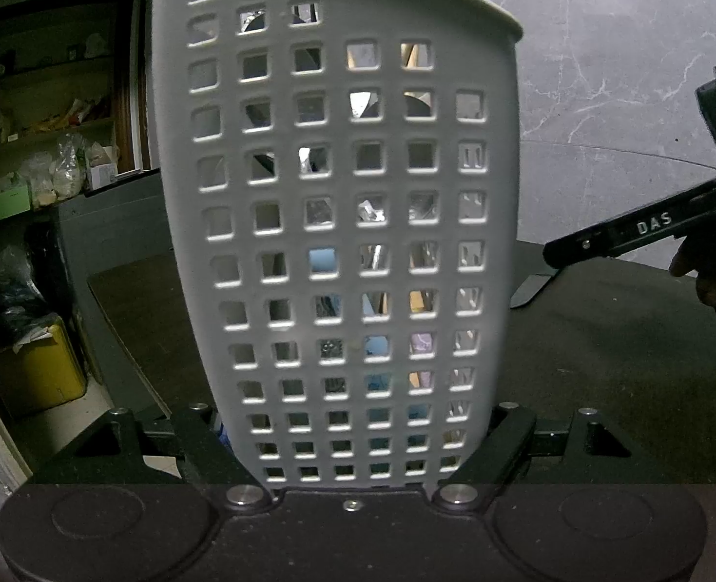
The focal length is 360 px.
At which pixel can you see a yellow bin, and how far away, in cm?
[41, 370], 106.7 cm

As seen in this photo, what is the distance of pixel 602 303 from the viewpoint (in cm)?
25.9

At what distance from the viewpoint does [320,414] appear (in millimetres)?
82

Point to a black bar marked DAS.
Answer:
[641, 227]

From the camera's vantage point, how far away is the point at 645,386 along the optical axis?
153 millimetres

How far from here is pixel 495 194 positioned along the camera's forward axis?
66 millimetres

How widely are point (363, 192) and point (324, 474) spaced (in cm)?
7.1

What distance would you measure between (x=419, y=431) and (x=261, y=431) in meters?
0.039

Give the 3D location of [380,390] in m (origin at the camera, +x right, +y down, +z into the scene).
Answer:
(0.005, 0.023, 0.083)

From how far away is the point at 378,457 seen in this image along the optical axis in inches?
3.45

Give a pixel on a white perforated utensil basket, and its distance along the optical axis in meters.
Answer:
(338, 184), 0.064 meters

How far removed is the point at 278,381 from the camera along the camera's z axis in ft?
0.256

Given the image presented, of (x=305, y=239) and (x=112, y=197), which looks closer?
(x=305, y=239)

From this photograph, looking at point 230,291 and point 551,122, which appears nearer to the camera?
point 230,291

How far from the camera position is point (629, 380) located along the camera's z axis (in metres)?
0.161

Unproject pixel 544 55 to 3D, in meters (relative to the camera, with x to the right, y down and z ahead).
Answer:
(0.242, -0.304, 0.350)

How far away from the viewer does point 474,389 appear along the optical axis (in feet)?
0.266

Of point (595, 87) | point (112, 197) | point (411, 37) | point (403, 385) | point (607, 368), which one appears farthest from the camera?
point (112, 197)
